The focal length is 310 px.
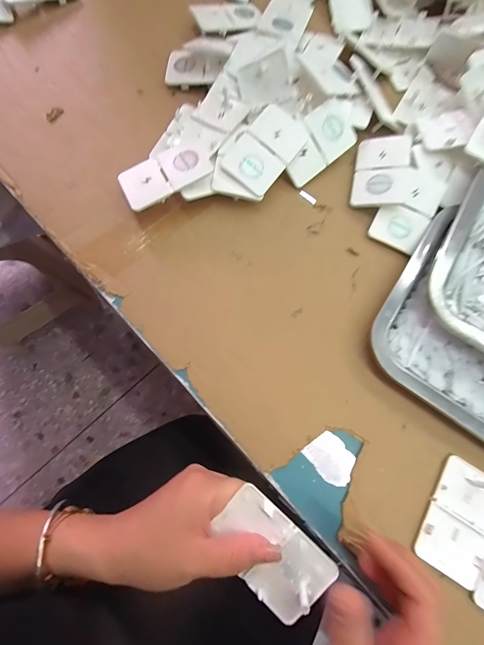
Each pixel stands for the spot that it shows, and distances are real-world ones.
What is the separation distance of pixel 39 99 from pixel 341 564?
538 mm

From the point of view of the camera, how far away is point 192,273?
0.302m

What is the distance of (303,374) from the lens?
28.5cm

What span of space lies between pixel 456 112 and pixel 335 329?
0.284 metres

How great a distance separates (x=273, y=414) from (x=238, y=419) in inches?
1.24

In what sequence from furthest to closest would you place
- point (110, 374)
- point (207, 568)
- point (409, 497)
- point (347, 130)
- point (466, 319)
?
point (110, 374) > point (347, 130) > point (466, 319) > point (409, 497) > point (207, 568)

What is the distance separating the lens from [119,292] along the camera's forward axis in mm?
291

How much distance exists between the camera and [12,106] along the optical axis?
0.336 meters

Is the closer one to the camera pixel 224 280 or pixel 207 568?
pixel 207 568

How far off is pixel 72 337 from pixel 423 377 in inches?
41.70

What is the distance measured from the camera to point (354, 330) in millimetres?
297

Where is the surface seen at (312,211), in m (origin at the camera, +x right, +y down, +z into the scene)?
(0.075, -0.119, 0.332)

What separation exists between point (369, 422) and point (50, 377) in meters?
1.048

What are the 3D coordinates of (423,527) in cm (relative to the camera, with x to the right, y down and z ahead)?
(14.6, 16.5, 25.2)

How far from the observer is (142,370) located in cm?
103.8

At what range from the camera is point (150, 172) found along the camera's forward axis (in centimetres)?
30.3

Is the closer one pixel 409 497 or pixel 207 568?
pixel 207 568

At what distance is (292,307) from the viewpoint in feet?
0.989

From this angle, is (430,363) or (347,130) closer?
(430,363)

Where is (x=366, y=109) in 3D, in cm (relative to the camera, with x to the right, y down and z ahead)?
(13.8, -23.5, 34.4)

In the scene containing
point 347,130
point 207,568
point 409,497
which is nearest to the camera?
point 207,568

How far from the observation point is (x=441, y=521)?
25.4cm

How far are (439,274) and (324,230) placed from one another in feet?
0.376
